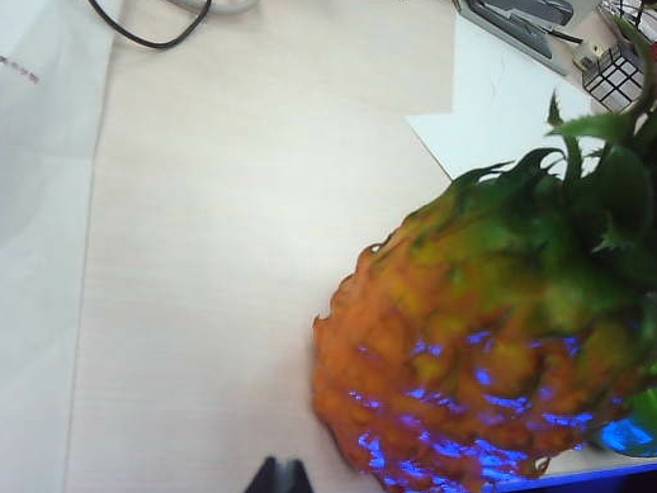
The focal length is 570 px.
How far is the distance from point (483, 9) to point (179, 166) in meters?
0.51

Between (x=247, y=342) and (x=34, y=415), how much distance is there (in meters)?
0.08

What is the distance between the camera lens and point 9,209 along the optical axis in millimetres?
205

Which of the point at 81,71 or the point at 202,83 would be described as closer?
the point at 81,71

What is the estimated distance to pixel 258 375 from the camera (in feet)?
0.76

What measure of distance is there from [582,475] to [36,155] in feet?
1.00

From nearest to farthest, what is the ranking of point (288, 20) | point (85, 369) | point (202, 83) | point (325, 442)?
point (85, 369), point (325, 442), point (202, 83), point (288, 20)

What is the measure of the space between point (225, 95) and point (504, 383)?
0.23 meters

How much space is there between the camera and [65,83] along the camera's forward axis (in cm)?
24.5

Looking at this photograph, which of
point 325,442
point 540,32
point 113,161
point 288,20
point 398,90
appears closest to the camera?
point 325,442

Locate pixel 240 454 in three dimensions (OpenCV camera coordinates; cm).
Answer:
(-3.1, 7.4, 20.8)

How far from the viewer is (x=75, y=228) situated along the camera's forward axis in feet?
0.73

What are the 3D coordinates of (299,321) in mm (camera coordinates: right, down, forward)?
(-13, 33, 258)

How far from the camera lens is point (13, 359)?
0.18m

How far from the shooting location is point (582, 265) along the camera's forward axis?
0.16 meters

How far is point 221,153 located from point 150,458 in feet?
0.51

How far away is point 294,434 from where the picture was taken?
0.737 feet

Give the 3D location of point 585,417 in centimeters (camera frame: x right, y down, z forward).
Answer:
(7.4, 4.9, 16.5)

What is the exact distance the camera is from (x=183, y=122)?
290 mm

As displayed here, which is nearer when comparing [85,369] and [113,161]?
[85,369]

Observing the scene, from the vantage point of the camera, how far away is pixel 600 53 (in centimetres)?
77.3

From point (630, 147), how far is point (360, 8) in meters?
0.40

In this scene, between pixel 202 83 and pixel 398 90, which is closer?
pixel 202 83
